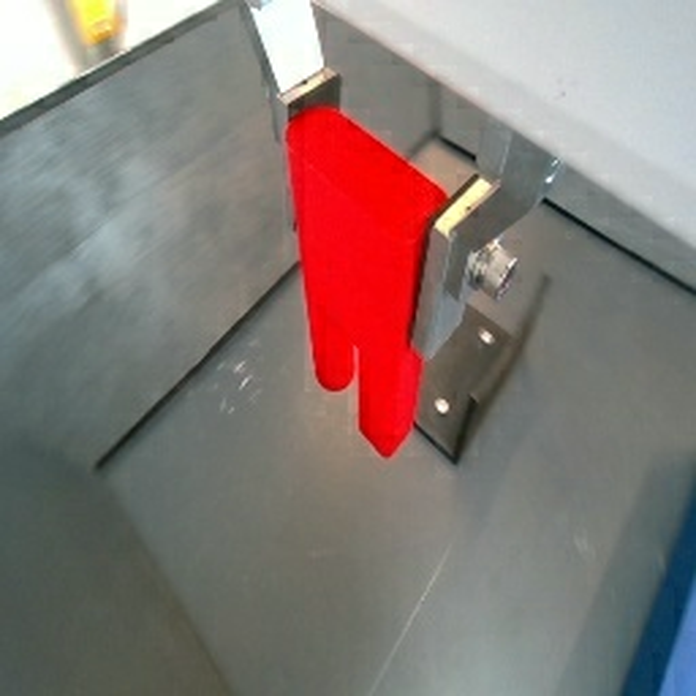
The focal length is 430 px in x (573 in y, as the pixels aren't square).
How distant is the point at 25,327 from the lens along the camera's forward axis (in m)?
0.332

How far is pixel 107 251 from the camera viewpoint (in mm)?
364

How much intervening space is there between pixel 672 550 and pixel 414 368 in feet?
0.973

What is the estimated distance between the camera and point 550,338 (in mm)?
414

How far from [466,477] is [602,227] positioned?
29.0 centimetres

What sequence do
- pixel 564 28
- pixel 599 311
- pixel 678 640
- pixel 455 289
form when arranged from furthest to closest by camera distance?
pixel 599 311, pixel 678 640, pixel 455 289, pixel 564 28

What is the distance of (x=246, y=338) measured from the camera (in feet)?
1.390

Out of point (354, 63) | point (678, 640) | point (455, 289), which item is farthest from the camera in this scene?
point (354, 63)

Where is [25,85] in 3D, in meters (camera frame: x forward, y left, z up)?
(0.393, 0.293, 0.185)

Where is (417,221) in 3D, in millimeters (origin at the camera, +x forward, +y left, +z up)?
(110, -20, 25)

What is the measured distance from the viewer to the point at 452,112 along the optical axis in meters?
0.559

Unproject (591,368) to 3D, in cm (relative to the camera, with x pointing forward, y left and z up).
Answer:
(39.6, -23.6, -1.2)

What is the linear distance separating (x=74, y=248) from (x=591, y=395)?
1.507ft

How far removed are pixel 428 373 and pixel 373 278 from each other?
10.82 inches

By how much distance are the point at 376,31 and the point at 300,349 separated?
1.100 feet

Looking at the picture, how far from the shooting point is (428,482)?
1.144 ft

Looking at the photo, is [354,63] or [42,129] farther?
[354,63]

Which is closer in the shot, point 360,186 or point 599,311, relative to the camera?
point 360,186

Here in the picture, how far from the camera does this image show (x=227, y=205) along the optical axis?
420mm

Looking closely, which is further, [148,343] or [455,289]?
[148,343]

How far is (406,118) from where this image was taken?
551mm

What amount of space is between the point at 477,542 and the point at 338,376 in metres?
0.195

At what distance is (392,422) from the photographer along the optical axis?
17.0 cm
